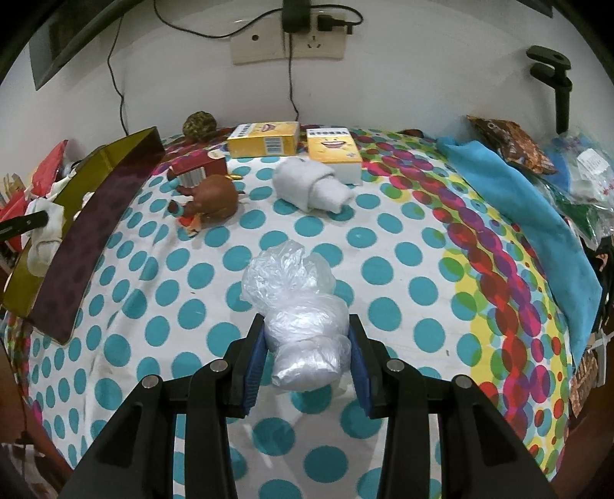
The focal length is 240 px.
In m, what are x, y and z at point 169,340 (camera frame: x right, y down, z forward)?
(-0.096, 0.056, 0.139)

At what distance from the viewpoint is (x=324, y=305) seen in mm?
103

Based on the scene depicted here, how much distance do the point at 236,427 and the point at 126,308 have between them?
0.122m

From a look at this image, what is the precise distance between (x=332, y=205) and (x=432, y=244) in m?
0.092

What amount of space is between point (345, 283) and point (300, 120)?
305 mm

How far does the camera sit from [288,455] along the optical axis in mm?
97

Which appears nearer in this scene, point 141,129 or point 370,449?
point 370,449

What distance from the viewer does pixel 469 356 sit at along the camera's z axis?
0.123 metres

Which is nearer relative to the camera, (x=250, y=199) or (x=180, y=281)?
(x=180, y=281)

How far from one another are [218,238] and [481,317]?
224 mm

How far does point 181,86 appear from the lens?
0.291 meters

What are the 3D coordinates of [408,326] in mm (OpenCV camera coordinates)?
(67, 43, 141)

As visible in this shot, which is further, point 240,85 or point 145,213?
point 240,85

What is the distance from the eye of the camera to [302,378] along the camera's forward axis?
0.081m

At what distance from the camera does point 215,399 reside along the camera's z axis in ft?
0.197

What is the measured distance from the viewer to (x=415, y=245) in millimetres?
181

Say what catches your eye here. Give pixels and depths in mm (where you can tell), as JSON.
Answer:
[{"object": "red-and-white small box", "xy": [198, 167], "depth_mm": 218}, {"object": "polka-dot tablecloth", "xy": [403, 249], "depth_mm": 179}, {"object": "tin", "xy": [77, 238]}, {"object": "blue cloth", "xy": [537, 222]}]

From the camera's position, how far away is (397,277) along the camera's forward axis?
16.4cm
